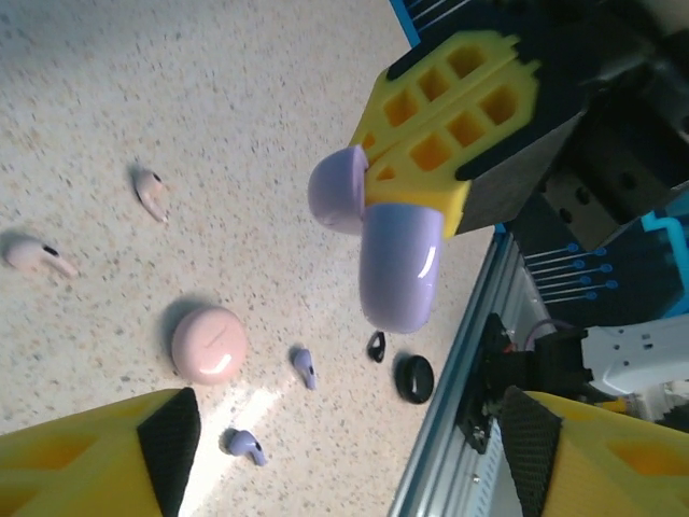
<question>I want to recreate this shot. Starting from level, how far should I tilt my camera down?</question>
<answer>approximately 40°</answer>
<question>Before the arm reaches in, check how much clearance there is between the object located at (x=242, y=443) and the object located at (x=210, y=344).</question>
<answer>approximately 4 cm</answer>
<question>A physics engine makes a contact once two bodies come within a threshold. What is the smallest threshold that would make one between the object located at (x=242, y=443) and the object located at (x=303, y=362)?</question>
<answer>approximately 6 cm</answer>
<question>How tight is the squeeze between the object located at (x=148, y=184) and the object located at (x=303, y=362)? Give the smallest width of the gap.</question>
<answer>approximately 14 cm</answer>
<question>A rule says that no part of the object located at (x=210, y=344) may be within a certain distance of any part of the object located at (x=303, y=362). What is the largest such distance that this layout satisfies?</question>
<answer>approximately 6 cm</answer>
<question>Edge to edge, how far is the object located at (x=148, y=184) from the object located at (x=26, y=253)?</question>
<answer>approximately 6 cm</answer>
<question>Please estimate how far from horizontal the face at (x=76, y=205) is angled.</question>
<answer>approximately 0°</answer>
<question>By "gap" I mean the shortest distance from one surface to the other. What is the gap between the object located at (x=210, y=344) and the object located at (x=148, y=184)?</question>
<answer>approximately 6 cm</answer>
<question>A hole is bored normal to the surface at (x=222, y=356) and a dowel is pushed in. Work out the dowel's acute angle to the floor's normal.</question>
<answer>approximately 4°</answer>
